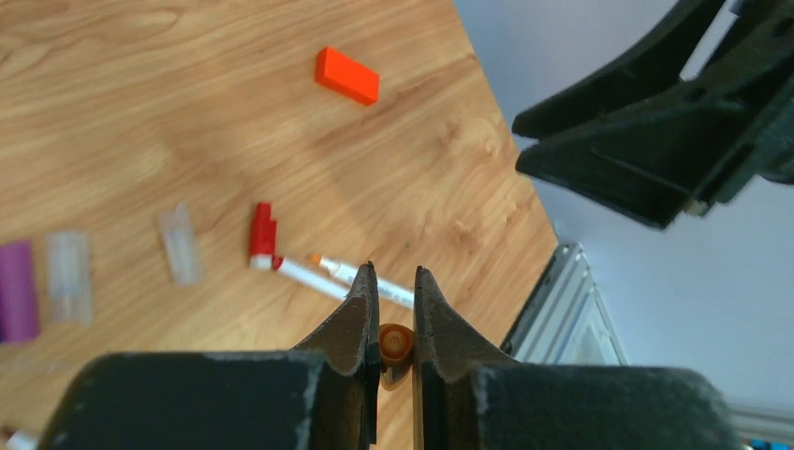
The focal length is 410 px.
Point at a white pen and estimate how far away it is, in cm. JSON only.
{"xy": [343, 272], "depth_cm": 28.6}
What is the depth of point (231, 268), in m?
0.239
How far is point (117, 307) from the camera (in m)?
0.198
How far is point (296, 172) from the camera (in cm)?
27.7
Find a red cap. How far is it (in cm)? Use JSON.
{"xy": [263, 224], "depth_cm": 24.4}
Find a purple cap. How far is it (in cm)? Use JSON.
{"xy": [23, 309], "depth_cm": 16.9}
